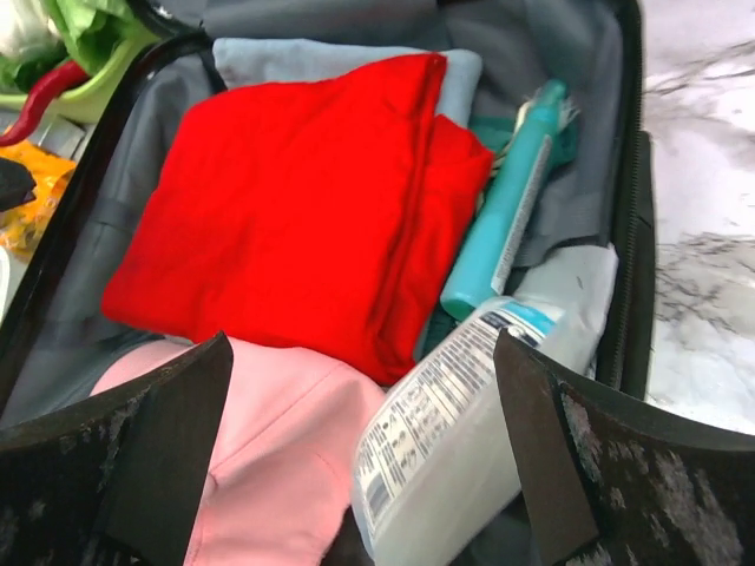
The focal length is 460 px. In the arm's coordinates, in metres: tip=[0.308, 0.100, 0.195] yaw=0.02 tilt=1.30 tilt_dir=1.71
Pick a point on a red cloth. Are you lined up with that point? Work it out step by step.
Red cloth: at (310, 209)
Going straight down, the gripper lands at: (432, 387)
Error right in the image ≈ -0.074 m
Error up in the image ≈ 0.117 m
Image right, in the arm's axes = (cos(yaw), sin(yaw)) = (cos(0.02), sin(0.02)) = (1.000, 0.020)
Image up, in the arm's axes = (-sin(yaw), cos(yaw)) = (-0.020, 1.000)
Move = error right × image right + error up × image up = -0.074 × (1.000, 0.020) + 0.117 × (-0.020, 1.000) = (-0.076, 0.116) m
Goal = tip + move = (0.308, 0.100) + (-0.076, 0.116) = (0.232, 0.216) m
Length of the move = √((-0.076)² + 0.116²) = 0.139 m
Lined up (within 0.02 m)? 0.139 ≥ 0.02, so no
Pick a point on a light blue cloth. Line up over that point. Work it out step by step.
Light blue cloth: at (244, 61)
Going straight down, the gripper lands at: (432, 387)
Error right in the image ≈ -0.136 m
Error up in the image ≈ 0.263 m
Image right, in the arm's axes = (cos(yaw), sin(yaw)) = (cos(0.02), sin(0.02)) = (1.000, 0.020)
Image up, in the arm's axes = (-sin(yaw), cos(yaw)) = (-0.020, 1.000)
Move = error right × image right + error up × image up = -0.136 × (1.000, 0.020) + 0.263 × (-0.020, 1.000) = (-0.141, 0.260) m
Goal = tip + move = (0.308, 0.100) + (-0.141, 0.260) = (0.167, 0.360) m
Length of the move = √((-0.141)² + 0.260²) = 0.296 m
Already lined up (within 0.02 m)? 0.296 ≥ 0.02, so no
